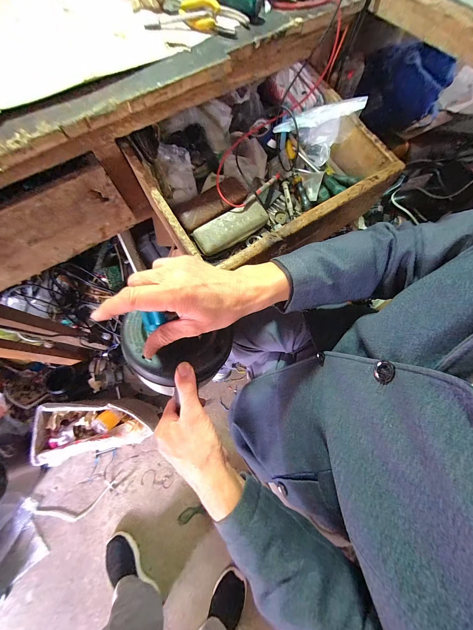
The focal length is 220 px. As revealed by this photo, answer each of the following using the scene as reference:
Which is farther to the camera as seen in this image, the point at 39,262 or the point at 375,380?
the point at 39,262

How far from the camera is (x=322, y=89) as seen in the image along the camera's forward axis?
1.346 feet

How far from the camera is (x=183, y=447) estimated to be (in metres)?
0.24

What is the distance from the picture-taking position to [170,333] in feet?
0.78

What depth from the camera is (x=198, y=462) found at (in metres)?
0.23

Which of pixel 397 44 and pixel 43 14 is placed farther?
pixel 397 44

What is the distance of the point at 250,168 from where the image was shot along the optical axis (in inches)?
17.49

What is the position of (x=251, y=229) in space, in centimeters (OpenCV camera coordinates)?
(3.0, -16.4, 42.3)

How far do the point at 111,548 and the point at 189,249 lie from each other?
105.9 centimetres

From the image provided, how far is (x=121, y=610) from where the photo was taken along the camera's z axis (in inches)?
25.55

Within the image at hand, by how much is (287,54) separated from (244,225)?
0.960 ft

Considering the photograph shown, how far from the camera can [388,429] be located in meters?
0.18

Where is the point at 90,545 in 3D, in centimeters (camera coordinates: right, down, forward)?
(-53.1, 84.1, 80.2)

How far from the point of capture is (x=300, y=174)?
1.537 feet

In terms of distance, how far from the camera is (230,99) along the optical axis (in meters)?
0.42

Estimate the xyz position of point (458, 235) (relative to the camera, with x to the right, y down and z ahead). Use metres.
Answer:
(0.227, -0.081, 0.225)

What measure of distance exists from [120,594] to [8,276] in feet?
3.22

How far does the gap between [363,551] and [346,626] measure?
0.11 meters

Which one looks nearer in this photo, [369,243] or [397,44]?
[369,243]

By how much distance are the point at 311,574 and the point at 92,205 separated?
0.58 meters

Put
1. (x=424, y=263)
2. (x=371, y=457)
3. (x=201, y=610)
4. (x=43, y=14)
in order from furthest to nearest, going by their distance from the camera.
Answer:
(x=201, y=610), (x=43, y=14), (x=424, y=263), (x=371, y=457)

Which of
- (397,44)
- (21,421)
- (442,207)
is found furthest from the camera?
(21,421)

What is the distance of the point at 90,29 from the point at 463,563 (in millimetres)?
687
